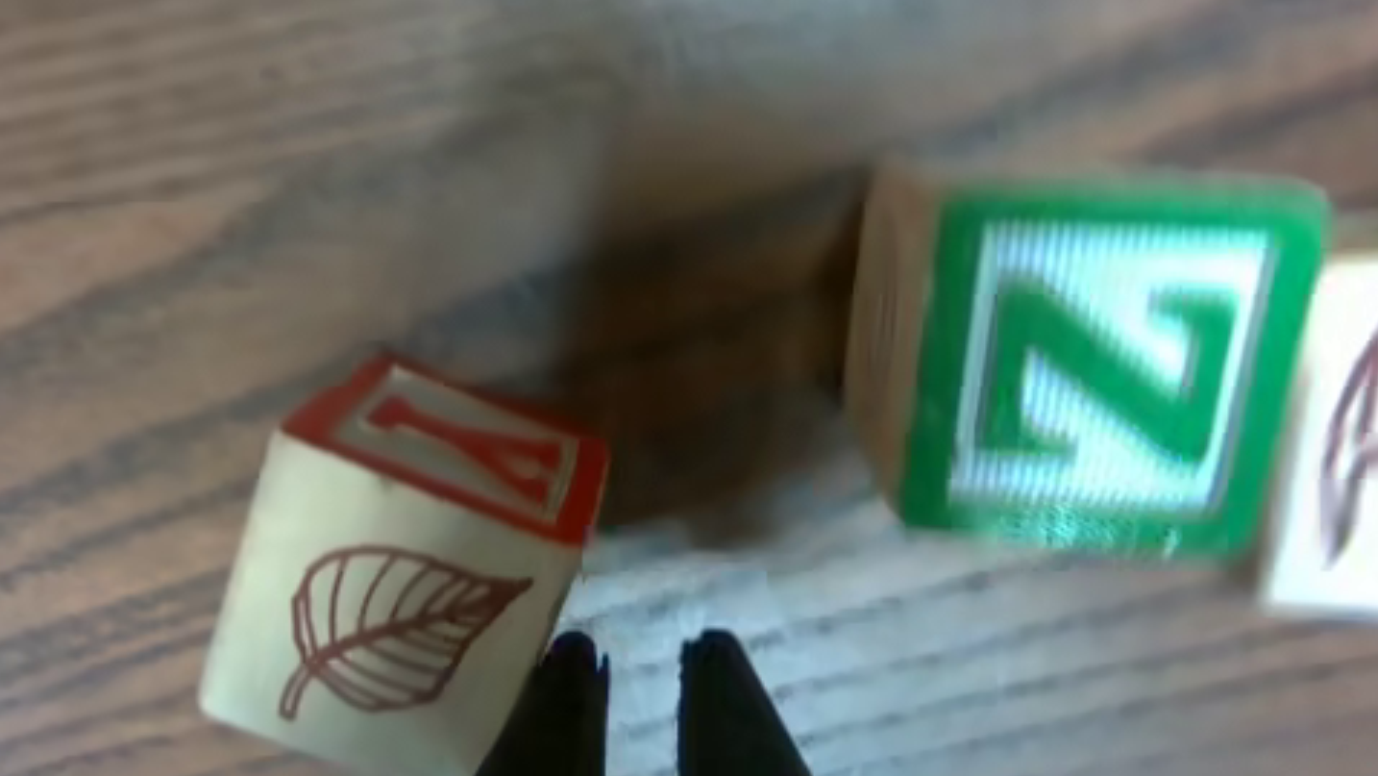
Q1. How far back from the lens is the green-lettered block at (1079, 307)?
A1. 74 mm

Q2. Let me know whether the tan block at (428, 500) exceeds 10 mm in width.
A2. yes

